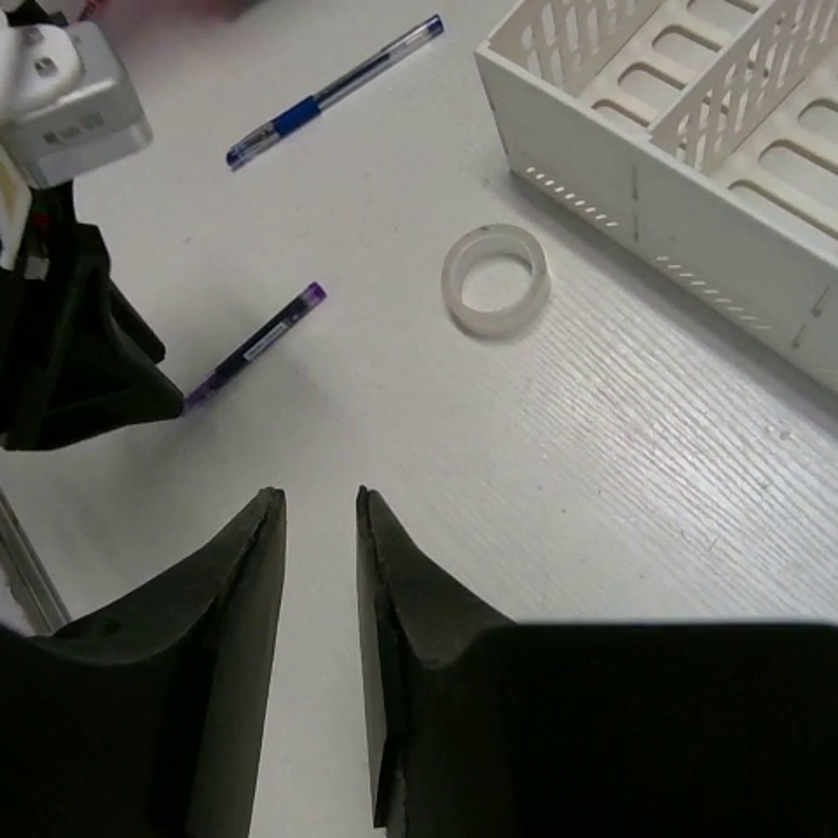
**Question:** Where does the blue pen at <425, 34> sit laterally compared with the fingertips?
**Answer:** Right 48 millimetres

**Question:** What is the depth value of the blue pen at <425, 34>?
**Answer:** Approx. 393 millimetres

**Question:** Can you see if the purple pen at <308, 301> is left of the fingertips?
**Answer:** Yes

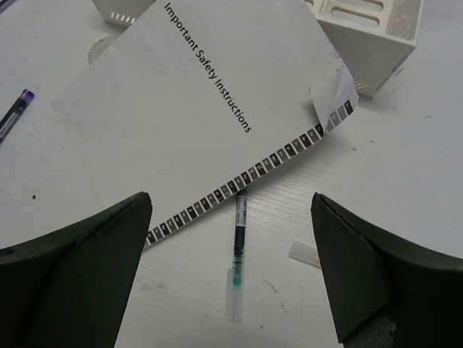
**Question:** Where does the dark blue pen at <26, 96> sit laterally compared with the fingertips?
**Answer:** Left 232 millimetres

**Question:** What is the depth value of the dark blue pen at <26, 96>?
**Answer:** Approx. 325 millimetres

